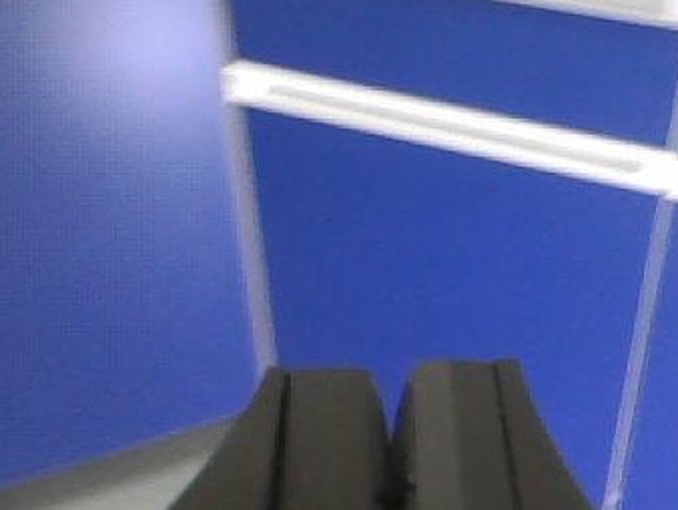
farther from viewpoint the spot at pixel (115, 187) vs the spot at pixel (275, 416):
the spot at pixel (115, 187)
farther item, the spot at pixel (19, 378) vs the spot at pixel (145, 63):
the spot at pixel (19, 378)
distant one of the spot at pixel (582, 320), the spot at pixel (249, 340):
the spot at pixel (249, 340)
range the spot at pixel (115, 187) to the spot at pixel (275, 416):
77 cm
the spot at pixel (458, 151) camera range:
79 cm
